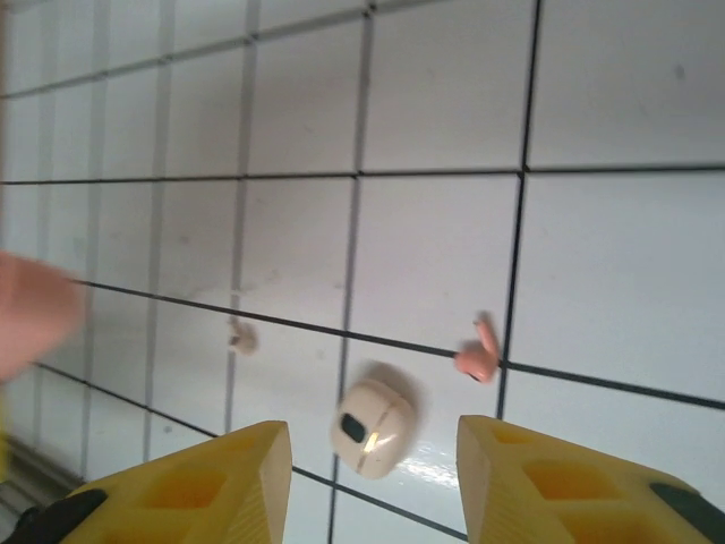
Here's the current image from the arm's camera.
> What's the camera depth reading for the loose pink bud at (478, 358)?
23.1 cm.
> What's the camera depth reading for the cream case at (372, 426)?
24.9 cm.
> What's the camera depth reading for the spot at pixel (296, 133)?
30.3 cm.
> What's the camera depth reading for the spot at pixel (201, 186)?
35.3 cm.
> What's the camera depth reading for the spot at pixel (615, 151)?
20.7 cm.
> What's the camera depth reading for the spot at pixel (677, 270)?
19.5 cm.
> For this image, determine the depth of the spot at pixel (648, 257).
20.1 cm.
